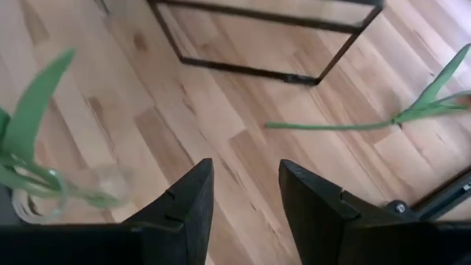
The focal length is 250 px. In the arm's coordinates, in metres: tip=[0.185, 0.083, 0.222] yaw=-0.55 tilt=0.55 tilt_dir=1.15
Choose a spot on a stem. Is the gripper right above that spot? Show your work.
Stem: pixel (331, 127)
Going straight down, the gripper lands at: (248, 170)
Gap right in the image ≈ 0.116 m
Gap up in the image ≈ 0.061 m
Image right, in the arm's axes = (cos(yaw), sin(yaw)) = (cos(-0.55), sin(-0.55)) = (0.853, -0.523)
Image up, in the arm's axes = (-sin(yaw), cos(yaw)) = (0.523, 0.853)
Move = gap right × image right + gap up × image up = 0.116 × (0.853, -0.523) + 0.061 × (0.523, 0.853) = (0.131, -0.009) m
Goal = tip + move = (0.185, 0.083) + (0.131, -0.009) = (0.316, 0.074) m
Length of the move = √(0.131² + (-0.009)²) = 0.131 m
Lined up (within 0.02 m)? 0.131 ≥ 0.02, so no
